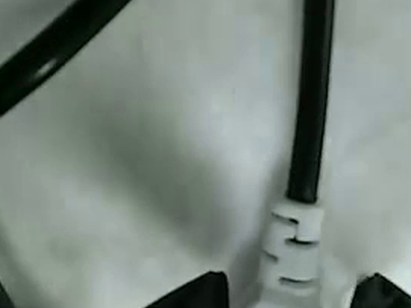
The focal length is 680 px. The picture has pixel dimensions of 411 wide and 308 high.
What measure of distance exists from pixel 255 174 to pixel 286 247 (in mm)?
15

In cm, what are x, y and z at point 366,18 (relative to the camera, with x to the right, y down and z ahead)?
(2.4, -2.0, 10.4)

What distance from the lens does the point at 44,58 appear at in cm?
10.2

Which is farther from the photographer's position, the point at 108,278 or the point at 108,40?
the point at 108,278

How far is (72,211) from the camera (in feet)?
0.416

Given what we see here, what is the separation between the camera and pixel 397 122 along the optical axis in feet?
0.360

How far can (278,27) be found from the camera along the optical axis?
10.7 centimetres

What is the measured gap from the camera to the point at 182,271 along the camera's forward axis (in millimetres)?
129

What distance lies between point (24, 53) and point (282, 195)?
47 mm

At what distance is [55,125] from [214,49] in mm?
31

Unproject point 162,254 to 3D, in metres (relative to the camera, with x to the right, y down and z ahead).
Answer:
(-0.008, 0.019, 0.128)

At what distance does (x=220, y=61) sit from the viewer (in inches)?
4.35

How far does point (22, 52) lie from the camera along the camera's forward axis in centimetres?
10.2

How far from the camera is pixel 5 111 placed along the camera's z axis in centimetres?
10.3

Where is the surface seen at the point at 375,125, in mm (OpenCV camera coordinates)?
(28, -5, 111)

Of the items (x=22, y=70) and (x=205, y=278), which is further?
(x=205, y=278)

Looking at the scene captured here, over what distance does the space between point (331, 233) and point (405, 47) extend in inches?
1.39

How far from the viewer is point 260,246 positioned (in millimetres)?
124
